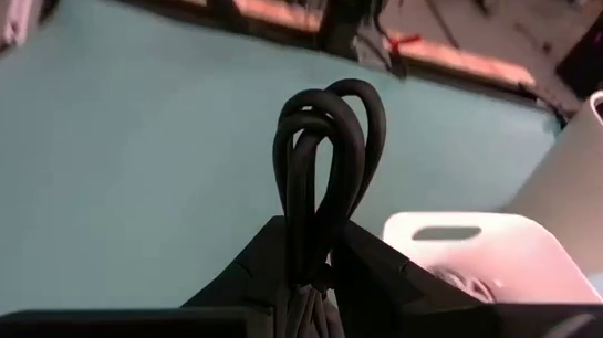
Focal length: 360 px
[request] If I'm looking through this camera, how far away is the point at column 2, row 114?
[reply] 29.8 cm
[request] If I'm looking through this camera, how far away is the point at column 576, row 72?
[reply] 285.0 cm
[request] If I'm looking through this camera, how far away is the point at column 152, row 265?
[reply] 24.7 cm
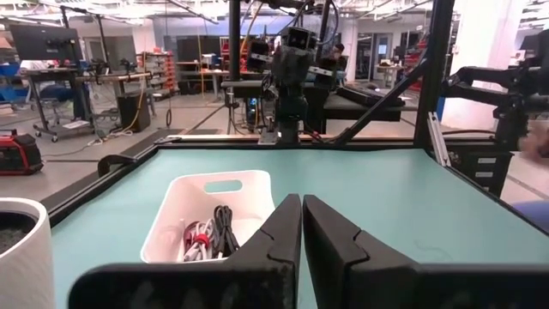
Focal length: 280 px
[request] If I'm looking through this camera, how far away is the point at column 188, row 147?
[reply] 80.6 cm
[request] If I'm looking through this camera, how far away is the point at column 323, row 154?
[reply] 73.1 cm
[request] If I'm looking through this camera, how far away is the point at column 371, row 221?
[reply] 44.0 cm
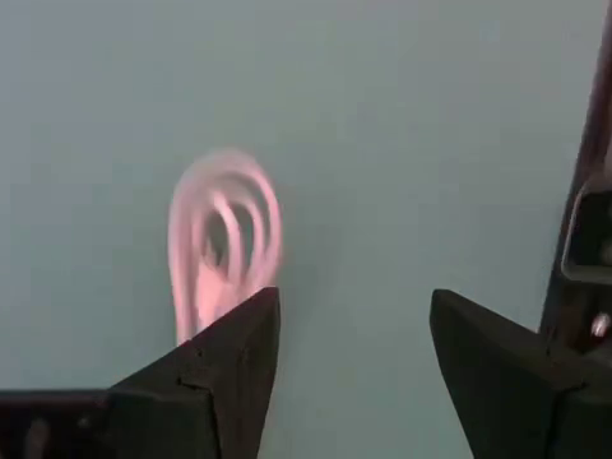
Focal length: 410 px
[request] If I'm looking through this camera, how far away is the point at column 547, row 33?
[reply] 24.2 cm
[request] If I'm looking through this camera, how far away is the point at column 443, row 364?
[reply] 9.6 cm
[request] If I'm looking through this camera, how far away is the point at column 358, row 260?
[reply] 19.1 cm
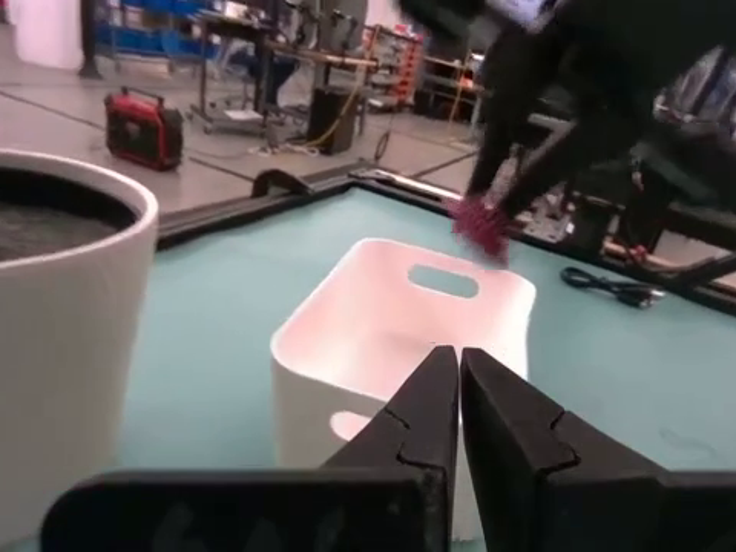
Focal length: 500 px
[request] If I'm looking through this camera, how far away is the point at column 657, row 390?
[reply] 47.1 cm
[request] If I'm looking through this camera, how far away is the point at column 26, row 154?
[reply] 25.7 cm
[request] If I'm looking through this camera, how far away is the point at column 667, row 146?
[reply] 19.9 cm
